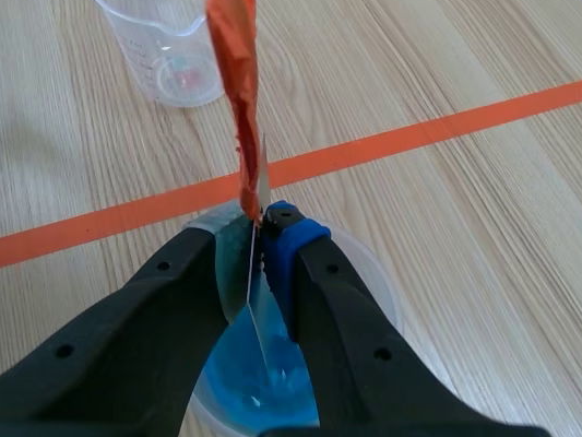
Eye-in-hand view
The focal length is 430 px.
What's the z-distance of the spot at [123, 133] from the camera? 30.5cm
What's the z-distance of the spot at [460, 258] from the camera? 28.1cm
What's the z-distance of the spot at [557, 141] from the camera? 32.5cm
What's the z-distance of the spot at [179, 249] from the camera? 9.2cm
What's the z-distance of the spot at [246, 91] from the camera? 8.4cm
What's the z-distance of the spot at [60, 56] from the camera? 33.0cm
